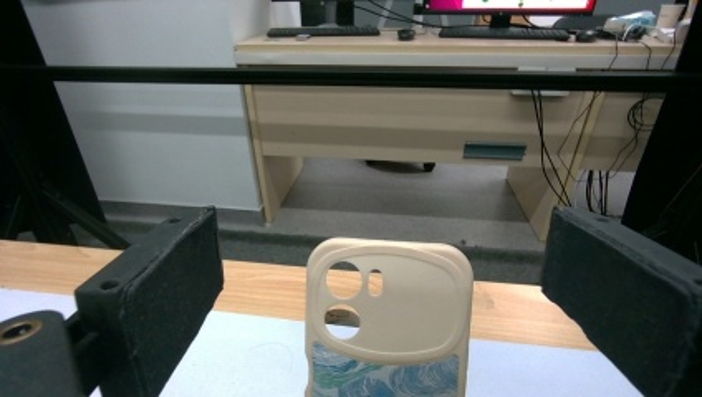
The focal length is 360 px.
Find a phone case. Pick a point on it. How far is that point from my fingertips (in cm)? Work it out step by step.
Where the fingertips would meet: at (378, 218), depth: about 11.2 cm
Phone case: at (389, 318), depth: about 17.6 cm
Forward = object depth - fingertip depth = 17.6 - 11.2 = 6.4 cm
Right of the fingertips: about 1.1 cm
Down from the fingertips: about 5.3 cm
Distance = sqrt(forward^2 + right^2 + down^2) = sqrt(6.4^2 + 1.1^2 + 5.3^2) = 8.4 cm
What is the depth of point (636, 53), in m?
1.065
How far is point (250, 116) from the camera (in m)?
1.372
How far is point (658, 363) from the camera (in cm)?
6.4
